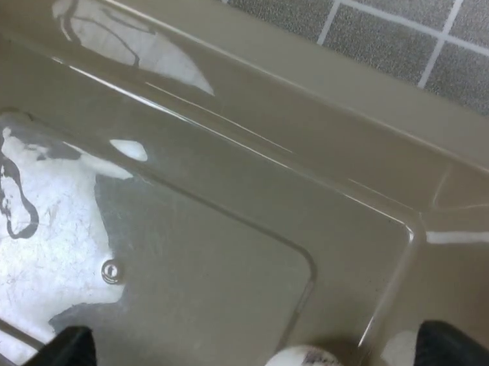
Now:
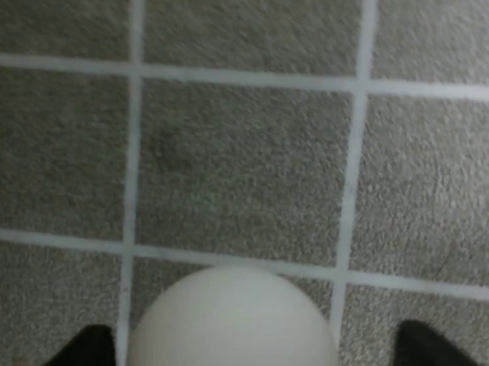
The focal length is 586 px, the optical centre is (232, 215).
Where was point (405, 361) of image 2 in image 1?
on the gripper
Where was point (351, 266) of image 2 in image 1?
out of view
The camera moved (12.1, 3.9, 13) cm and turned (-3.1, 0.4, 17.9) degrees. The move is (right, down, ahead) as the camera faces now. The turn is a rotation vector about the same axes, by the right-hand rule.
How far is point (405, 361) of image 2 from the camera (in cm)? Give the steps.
In image 1: it moves with the camera, so can't triangulate
Depth ≈ 10.8 cm
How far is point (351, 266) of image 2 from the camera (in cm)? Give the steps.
In image 1: out of view, so can't triangulate
Depth ≈ 13.0 cm
